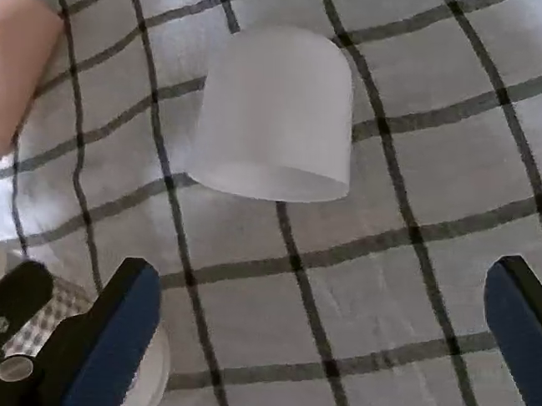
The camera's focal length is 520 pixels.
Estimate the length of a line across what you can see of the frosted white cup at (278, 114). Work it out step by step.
True size ≈ 6.2 cm
Opposite edges: (201, 111), (350, 117)
Apparent size = √((350 - 201)² + (117 - 111)²) = 149 px
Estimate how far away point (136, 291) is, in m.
0.099
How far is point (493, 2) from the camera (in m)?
0.247
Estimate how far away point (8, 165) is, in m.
0.312
